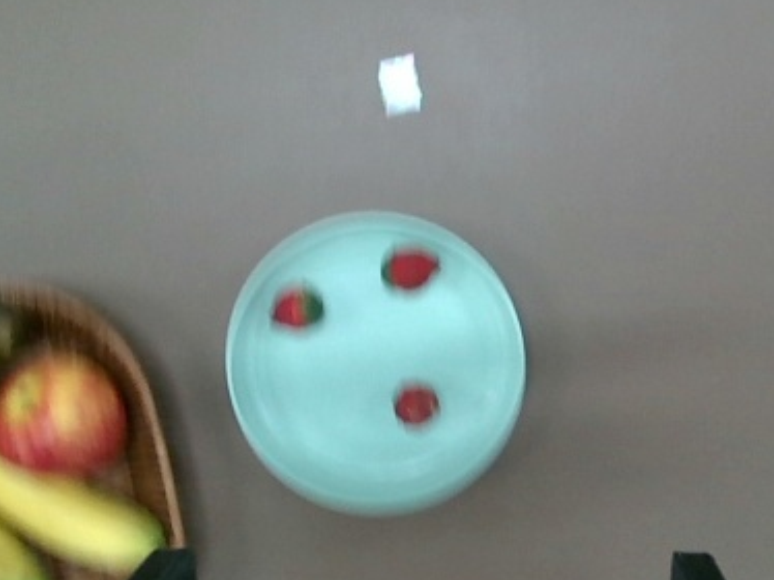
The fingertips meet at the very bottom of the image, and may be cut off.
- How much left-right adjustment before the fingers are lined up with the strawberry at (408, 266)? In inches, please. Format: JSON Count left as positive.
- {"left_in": 1.7}
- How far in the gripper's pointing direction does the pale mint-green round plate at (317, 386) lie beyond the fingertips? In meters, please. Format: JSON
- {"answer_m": 0.389}
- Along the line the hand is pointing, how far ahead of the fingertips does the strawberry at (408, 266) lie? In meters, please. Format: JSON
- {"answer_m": 0.382}
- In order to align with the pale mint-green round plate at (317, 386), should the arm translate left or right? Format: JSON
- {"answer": "left"}
